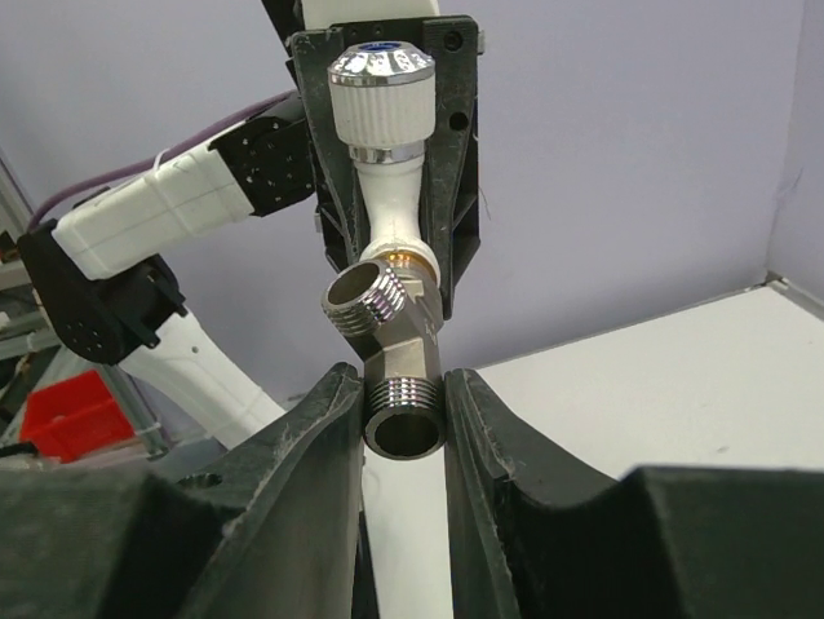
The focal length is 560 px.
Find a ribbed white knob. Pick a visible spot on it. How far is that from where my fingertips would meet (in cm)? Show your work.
Where the fingertips would meet: at (406, 375), depth ≈ 14.9 cm
Ribbed white knob: at (384, 70), depth ≈ 18.2 cm
Ahead = object depth - fingertip depth = 18.2 - 14.9 = 3.3 cm
Right of the fingertips ≈ -0.8 cm
Down from the fingertips ≈ -9.6 cm
Total distance = √(ahead² + right² + down²) = √(3.3² + (-0.8)² + (-9.6)²) = 10.2 cm
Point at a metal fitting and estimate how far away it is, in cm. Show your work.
Pixel: (384, 301)
Edge pixels: (368, 260), (429, 454)
Size in pixels = √((429 - 368)² + (454 - 260)²) = 203 px
True size ≈ 5.2 cm
Distance = focal length · true size / size in pixels = 560 · 5.2 / 203 = 14.3 cm
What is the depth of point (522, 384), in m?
0.818
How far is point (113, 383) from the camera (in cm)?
76.1
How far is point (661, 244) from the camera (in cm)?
87.5
